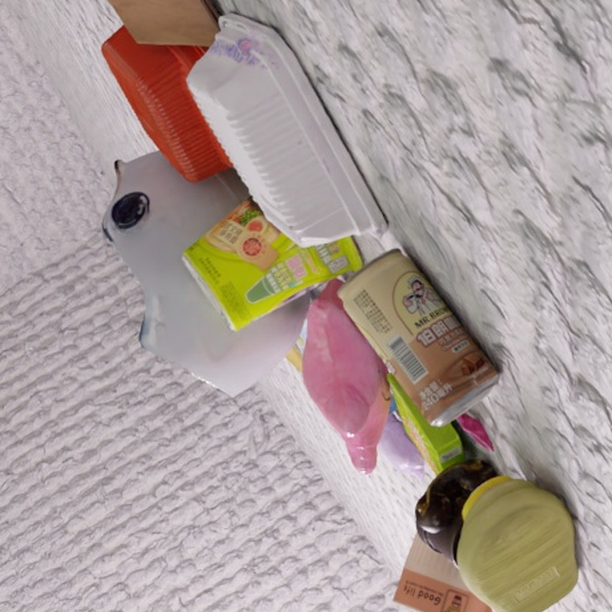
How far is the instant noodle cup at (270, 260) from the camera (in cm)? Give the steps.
Opposite edges: (216, 306), (352, 238)
True size ≈ 12.8 cm
Size in the image = √((352 − 216)² + (306 − 238)²) = 152 px
Focal length ≈ 1220 px
Distance from the camera = focal length × true size ÷ size in the image = 1220 × 12.8 ÷ 152 = 102.7 cm
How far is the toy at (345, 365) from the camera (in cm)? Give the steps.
Opposite edges: (333, 280), (367, 472)
True size ≈ 17.6 cm
Size in the image = √((367 − 333)² + (472 − 280)²) = 195 px
Distance from the camera = focal length × true size ÷ size in the image = 1220 × 17.6 ÷ 195 = 110.1 cm
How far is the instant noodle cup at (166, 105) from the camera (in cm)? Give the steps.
Opposite edges: (120, 27), (205, 180)
True size ≈ 15.3 cm
Size in the image = √((205 − 120)² + (180 − 27)²) = 175 px
Distance from the camera = focal length × true size ÷ size in the image = 1220 × 15.3 ÷ 175 = 106.7 cm
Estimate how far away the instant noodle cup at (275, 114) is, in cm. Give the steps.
Opposite edges: (221, 16), (345, 236)
True size ≈ 18.2 cm
Size in the image = √((345 − 221)² + (236 − 16)²) = 253 px
Distance from the camera = focal length × true size ÷ size in the image = 1220 × 18.2 ÷ 253 = 87.8 cm
